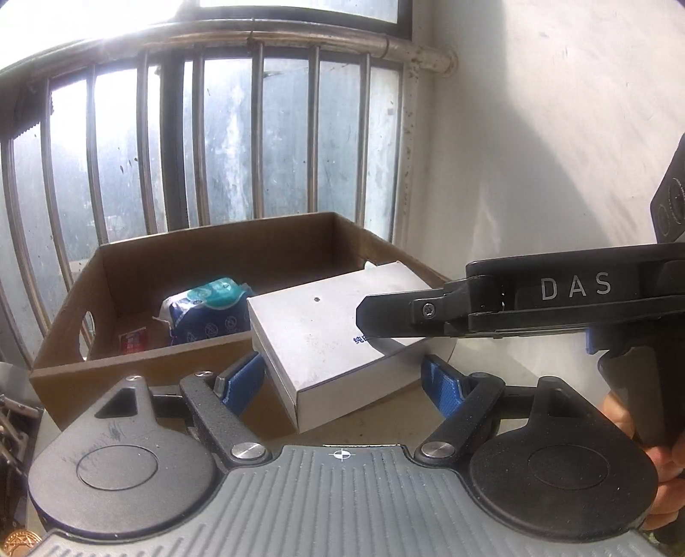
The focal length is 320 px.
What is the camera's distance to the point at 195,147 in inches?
23.38

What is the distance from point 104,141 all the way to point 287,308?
67.0cm

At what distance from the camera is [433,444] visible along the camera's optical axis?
0.214 ft

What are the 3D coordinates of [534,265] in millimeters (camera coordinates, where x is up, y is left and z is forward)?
(6, -56, 81)

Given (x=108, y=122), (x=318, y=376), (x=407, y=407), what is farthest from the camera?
(x=108, y=122)

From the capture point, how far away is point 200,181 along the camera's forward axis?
2.061ft

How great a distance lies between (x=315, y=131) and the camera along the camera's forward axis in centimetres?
68.5

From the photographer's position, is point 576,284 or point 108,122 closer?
point 576,284

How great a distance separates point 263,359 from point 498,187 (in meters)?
0.698

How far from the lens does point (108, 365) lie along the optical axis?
0.166 metres

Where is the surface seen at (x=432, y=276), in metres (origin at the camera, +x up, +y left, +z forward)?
(0.008, -0.099, 0.342)

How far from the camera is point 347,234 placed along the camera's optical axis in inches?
20.41

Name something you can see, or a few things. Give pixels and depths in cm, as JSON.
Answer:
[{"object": "small red packet", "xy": [132, 343], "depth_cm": 35.4}, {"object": "cardboard box", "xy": [179, 364], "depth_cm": 18.8}]

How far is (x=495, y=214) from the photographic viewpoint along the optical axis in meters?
0.689

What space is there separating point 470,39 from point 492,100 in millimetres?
202

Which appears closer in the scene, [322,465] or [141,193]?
[322,465]

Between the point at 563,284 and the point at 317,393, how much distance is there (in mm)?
100

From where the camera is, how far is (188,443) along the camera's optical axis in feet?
0.198
